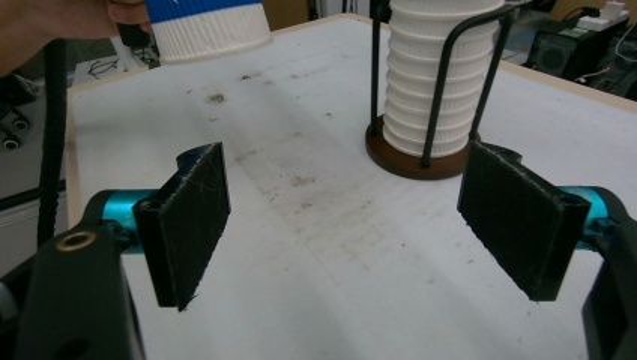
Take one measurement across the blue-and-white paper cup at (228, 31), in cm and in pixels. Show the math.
Real size ~ 6.8 cm
Endpoints: (153, 31), (269, 31)
Size in pixels = 269 - 153 = 116 px
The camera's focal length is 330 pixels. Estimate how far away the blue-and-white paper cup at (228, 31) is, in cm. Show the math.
Distance from the camera = focal length * real size / size in pixels = 330 * 6.8 / 116 = 19.3 cm
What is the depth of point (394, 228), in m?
0.243
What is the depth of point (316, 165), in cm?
30.6
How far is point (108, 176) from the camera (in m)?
0.319
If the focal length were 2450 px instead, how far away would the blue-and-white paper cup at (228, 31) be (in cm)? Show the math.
Distance from the camera = focal length * real size / size in pixels = 2450 * 6.8 / 116 = 143.6 cm
